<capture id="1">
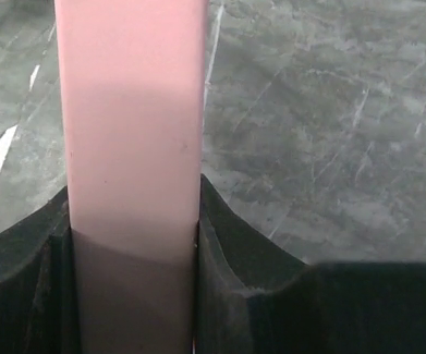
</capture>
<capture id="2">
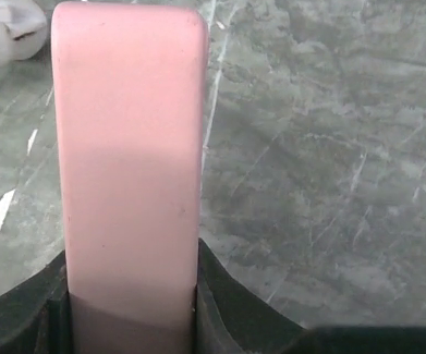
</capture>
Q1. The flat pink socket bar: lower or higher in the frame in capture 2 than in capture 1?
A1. Lower

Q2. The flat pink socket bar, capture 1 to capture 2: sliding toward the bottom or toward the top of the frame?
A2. Toward the bottom

